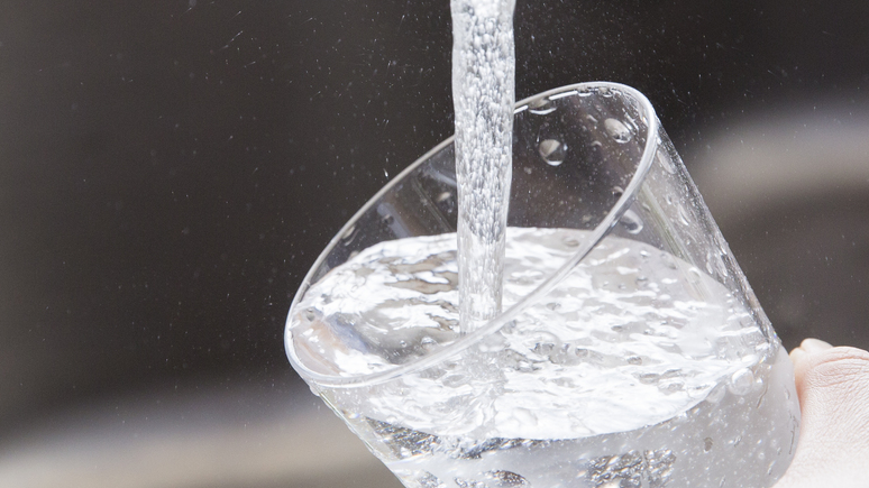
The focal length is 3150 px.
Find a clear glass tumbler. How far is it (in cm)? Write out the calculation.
Position in the image: (565, 335)
Endpoints: (300, 291), (789, 371)
Size in the image = sqrt((789 - 300)**2 + (371 - 291)**2) = 496 px
Actual size ~ 8.3 cm
Distance = focal length * actual size / size in the image = 3150 * 8.3 / 496 = 52.7 cm
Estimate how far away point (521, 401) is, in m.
0.51
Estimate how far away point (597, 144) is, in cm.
56.8
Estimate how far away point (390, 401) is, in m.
0.51
